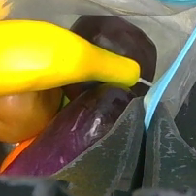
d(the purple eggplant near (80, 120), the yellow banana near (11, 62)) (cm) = 4.6
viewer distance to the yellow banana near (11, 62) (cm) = 21.0
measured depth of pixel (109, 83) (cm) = 23.1
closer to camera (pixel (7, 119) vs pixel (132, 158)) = pixel (132, 158)
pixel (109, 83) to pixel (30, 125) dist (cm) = 5.3
